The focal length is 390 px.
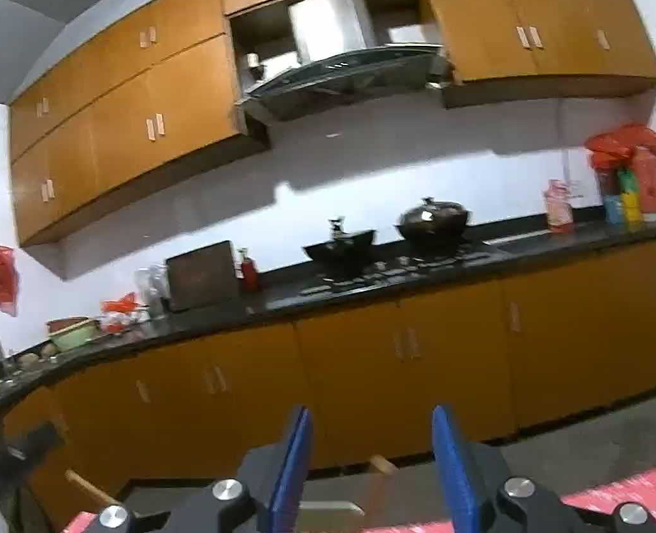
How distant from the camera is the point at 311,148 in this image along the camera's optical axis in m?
1.92

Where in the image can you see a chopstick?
[377, 477]

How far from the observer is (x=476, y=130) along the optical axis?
1783 mm

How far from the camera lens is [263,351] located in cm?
144.1

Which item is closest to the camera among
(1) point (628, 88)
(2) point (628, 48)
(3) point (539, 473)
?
(3) point (539, 473)

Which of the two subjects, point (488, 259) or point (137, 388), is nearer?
point (488, 259)

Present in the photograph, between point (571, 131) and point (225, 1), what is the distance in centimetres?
185.2

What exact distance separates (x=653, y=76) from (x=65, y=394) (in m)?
3.17

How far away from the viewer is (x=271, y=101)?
1.59 meters

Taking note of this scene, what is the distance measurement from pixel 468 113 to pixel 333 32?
2.538 ft

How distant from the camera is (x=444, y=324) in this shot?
1.33 meters

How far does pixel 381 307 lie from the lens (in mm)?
1360

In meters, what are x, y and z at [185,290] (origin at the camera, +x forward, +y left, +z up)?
(2.023, 0.776, -0.109)

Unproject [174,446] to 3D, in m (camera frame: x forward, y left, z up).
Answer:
(1.573, 0.732, -0.798)

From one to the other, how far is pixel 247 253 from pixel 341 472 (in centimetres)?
116.8

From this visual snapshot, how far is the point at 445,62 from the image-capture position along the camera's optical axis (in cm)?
146.6

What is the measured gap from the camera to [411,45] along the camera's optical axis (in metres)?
1.36

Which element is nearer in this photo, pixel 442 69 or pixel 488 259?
pixel 488 259
